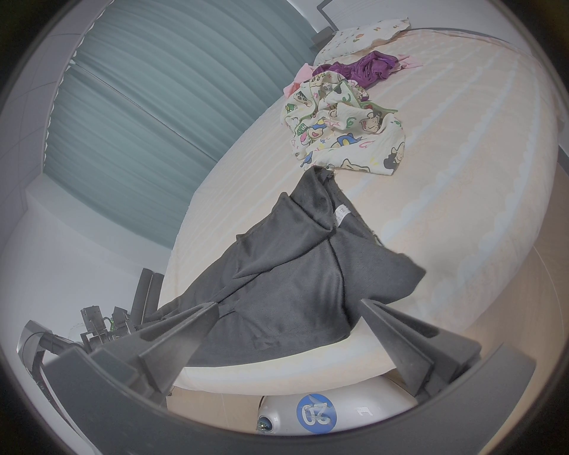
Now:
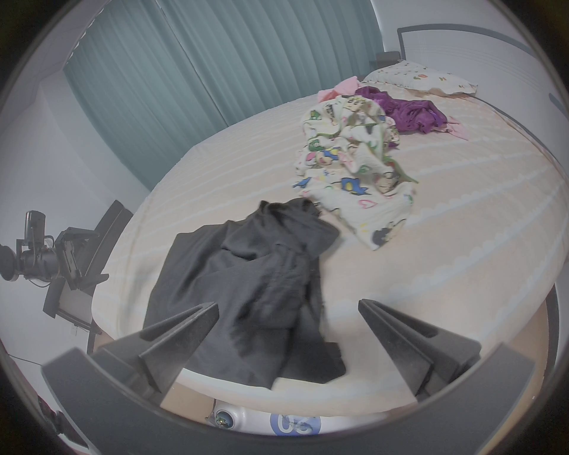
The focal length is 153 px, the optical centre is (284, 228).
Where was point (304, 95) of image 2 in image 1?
[269, 104]
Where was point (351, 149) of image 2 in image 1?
[332, 114]
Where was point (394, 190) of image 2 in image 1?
[382, 125]
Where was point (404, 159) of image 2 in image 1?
[379, 104]
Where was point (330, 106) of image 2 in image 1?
[299, 93]
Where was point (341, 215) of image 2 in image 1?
[350, 163]
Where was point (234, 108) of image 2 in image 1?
[215, 143]
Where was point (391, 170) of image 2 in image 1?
[371, 110]
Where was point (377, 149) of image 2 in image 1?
[352, 100]
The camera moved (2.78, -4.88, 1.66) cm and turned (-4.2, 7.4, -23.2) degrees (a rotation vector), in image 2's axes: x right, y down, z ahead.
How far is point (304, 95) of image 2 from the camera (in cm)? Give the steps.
Same point in image 1: (269, 104)
Lens distortion: too large to triangulate
Depth by eye ≈ 115.3 cm
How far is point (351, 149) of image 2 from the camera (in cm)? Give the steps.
Same point in image 1: (332, 114)
Lens distortion: too large to triangulate
Depth by eye ≈ 19.2 cm
